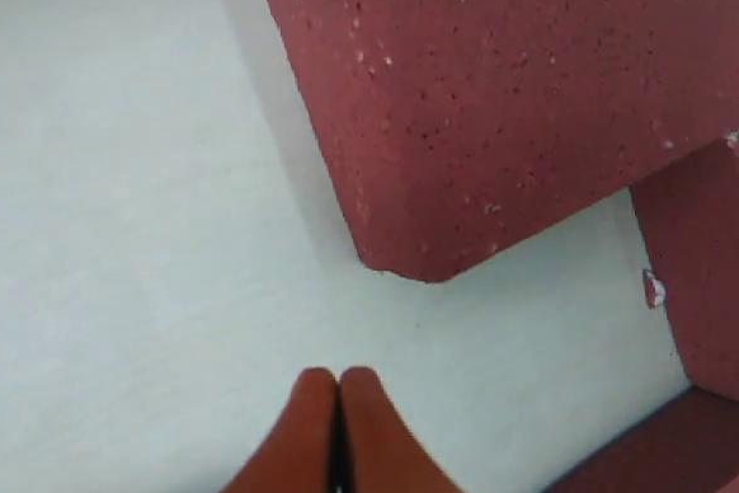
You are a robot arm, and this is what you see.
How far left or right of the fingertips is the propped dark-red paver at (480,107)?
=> right: 3.9 cm
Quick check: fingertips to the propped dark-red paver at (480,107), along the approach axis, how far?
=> around 7.4 cm
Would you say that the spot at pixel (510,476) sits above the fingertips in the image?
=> no
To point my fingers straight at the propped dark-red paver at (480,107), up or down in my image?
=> up
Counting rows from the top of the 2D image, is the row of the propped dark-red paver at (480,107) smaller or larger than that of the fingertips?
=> smaller
